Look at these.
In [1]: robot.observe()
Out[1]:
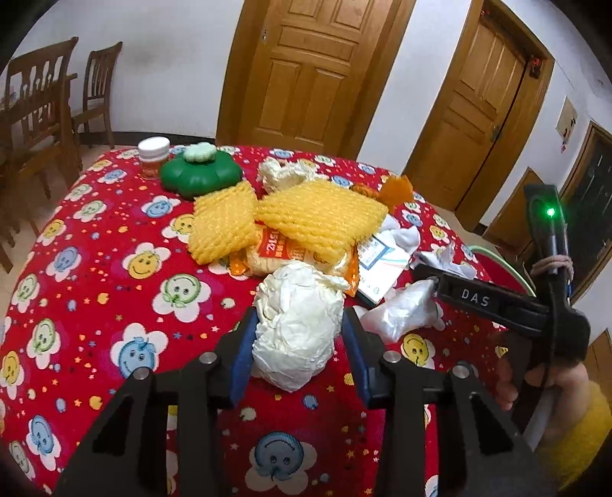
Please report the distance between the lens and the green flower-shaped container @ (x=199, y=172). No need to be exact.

218 millimeters

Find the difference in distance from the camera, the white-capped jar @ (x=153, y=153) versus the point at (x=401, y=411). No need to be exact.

161 millimeters

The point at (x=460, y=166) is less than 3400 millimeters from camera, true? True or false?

true

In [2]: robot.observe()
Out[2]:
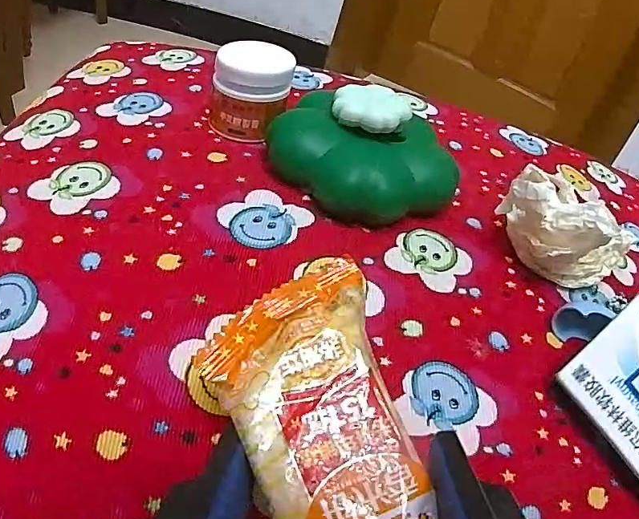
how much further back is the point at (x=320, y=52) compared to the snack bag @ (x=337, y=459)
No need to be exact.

1474 millimeters

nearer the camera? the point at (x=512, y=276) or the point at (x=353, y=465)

the point at (x=353, y=465)

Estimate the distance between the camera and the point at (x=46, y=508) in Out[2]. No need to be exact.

107 millimeters

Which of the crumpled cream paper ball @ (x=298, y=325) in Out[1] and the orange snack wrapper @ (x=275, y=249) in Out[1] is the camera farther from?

the orange snack wrapper

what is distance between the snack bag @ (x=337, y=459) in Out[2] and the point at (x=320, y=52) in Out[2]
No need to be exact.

1653 millimeters

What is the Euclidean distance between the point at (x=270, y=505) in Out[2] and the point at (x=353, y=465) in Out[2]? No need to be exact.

22 millimeters

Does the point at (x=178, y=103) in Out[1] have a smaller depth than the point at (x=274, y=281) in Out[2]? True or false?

false

